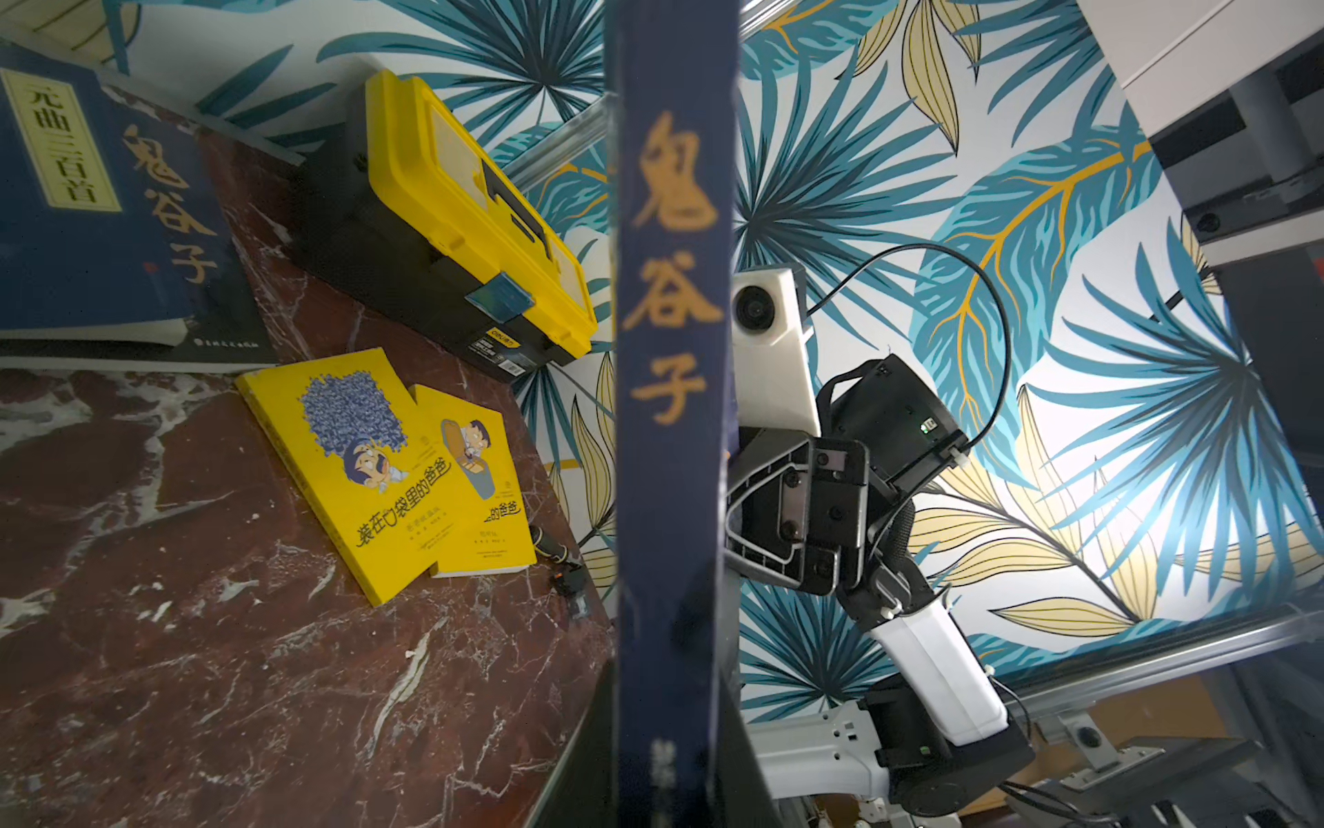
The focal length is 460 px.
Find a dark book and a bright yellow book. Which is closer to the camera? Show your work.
Dark book: pixel (126, 291), depth ≈ 29.4 cm
Bright yellow book: pixel (369, 464), depth ≈ 44.2 cm
Compare the depths: 29.4 < 44.2
Answer: dark book
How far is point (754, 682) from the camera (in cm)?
78.4
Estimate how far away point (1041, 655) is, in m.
0.678
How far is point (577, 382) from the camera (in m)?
0.809
